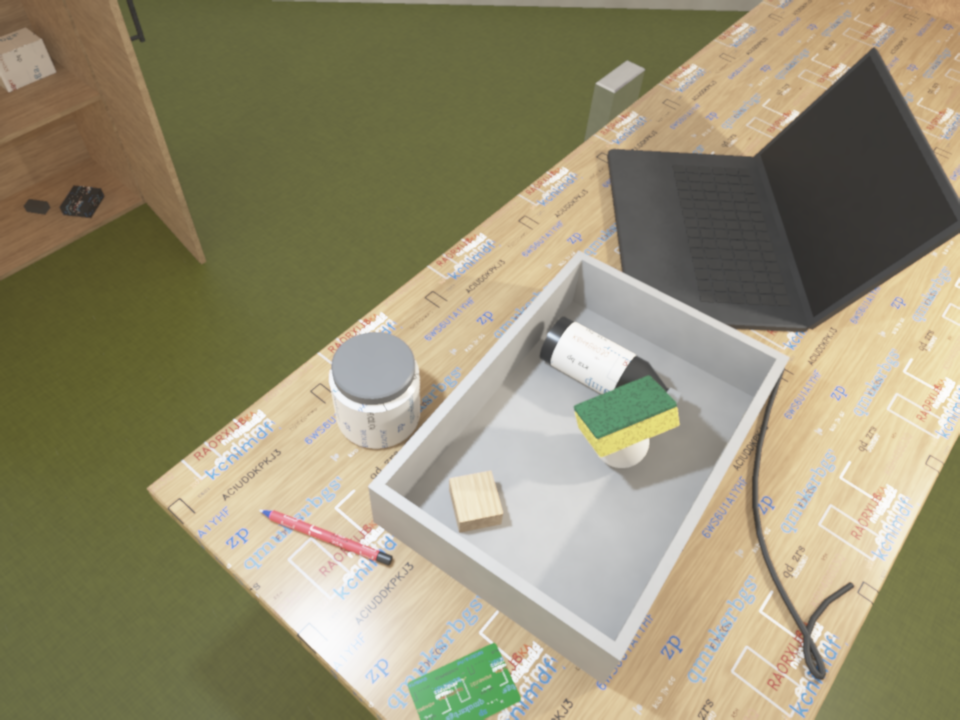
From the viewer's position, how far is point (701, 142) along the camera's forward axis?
3.713 ft

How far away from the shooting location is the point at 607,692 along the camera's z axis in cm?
65.0

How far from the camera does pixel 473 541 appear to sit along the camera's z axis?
0.724 m

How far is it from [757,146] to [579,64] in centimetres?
148.0

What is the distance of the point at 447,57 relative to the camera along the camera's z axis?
8.019 ft

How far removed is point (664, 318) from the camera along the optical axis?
84.7 centimetres

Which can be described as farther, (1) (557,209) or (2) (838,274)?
(1) (557,209)

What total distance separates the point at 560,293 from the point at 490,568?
1.140ft

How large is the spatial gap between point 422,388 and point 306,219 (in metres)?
1.250

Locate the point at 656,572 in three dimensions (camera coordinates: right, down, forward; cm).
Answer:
(15.1, 18.2, 64.0)

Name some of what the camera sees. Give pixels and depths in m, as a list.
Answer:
- jar (375,389): 0.714 m
- laptop (789,210): 0.996 m

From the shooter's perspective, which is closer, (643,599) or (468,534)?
(643,599)

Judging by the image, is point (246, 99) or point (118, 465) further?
point (246, 99)

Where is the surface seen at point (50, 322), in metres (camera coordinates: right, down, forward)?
(-0.982, -0.086, 1.705)

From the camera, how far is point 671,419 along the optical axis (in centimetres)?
71.4

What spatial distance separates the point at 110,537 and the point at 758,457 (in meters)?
1.190

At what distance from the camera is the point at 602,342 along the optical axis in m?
0.812

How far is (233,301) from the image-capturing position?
69.72 inches
